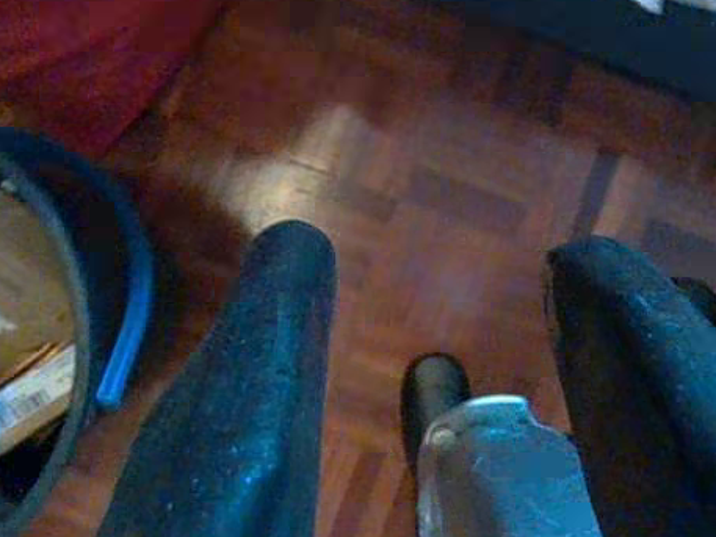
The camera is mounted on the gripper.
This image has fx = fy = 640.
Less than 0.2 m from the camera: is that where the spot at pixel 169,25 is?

No.

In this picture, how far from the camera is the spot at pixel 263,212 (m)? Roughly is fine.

About 0.66 m.

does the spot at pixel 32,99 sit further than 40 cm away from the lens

Yes.

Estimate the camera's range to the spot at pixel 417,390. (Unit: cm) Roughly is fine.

About 60 cm.

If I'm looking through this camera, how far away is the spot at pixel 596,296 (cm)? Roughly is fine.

About 8 cm.

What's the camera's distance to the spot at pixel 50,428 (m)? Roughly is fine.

About 0.48 m.

